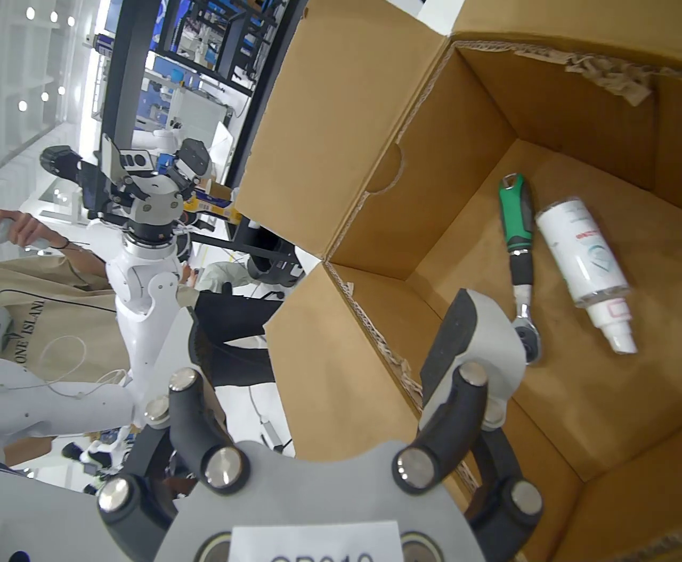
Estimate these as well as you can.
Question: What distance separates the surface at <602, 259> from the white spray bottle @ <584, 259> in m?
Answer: approximately 0.013 m

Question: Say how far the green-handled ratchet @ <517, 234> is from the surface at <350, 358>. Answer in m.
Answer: approximately 0.217 m

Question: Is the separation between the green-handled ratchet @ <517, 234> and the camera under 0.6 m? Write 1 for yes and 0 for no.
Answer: 1

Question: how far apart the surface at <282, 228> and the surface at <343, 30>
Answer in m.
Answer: approximately 0.198 m

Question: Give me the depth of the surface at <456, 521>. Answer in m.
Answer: approximately 0.050 m

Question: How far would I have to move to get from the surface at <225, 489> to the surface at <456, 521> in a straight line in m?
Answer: approximately 0.048 m

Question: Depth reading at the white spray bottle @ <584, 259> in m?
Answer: approximately 0.206 m

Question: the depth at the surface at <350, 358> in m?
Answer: approximately 0.233 m

